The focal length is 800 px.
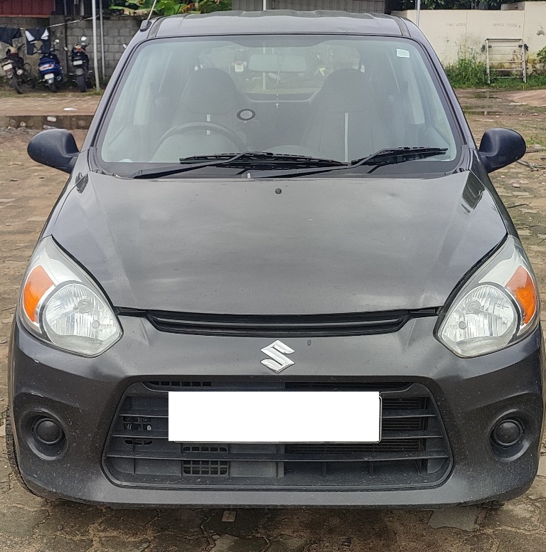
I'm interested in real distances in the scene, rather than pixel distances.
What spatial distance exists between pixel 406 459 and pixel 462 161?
4.05 ft

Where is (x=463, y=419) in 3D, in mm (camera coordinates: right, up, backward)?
(480, -360, -2016)

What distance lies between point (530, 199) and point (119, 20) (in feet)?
40.3

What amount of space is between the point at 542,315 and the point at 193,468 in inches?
97.9

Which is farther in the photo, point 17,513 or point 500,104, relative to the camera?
point 500,104

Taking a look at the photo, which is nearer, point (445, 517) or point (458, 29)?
point (445, 517)

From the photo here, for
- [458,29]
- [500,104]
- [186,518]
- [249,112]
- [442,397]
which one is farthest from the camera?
[458,29]

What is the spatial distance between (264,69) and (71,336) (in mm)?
1690

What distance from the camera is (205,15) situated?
11.9 ft

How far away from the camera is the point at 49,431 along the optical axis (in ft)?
6.83

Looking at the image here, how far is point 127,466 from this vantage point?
206 centimetres

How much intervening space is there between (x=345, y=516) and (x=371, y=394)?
2.17ft

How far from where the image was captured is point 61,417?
2051mm

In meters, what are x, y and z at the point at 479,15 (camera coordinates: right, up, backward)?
(4.49, 5.66, -17.44)

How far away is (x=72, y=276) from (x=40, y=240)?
12.6 inches

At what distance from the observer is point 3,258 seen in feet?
16.8

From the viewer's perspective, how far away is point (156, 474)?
205cm

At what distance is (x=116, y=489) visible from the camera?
2.03 metres

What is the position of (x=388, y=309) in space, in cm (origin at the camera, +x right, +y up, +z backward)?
(29, -8, -204)

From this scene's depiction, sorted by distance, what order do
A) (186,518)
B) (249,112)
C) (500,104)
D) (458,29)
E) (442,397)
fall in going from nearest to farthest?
(442,397), (186,518), (249,112), (500,104), (458,29)

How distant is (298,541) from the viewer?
2352 millimetres

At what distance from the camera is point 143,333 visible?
6.66ft

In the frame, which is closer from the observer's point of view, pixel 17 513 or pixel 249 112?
pixel 17 513
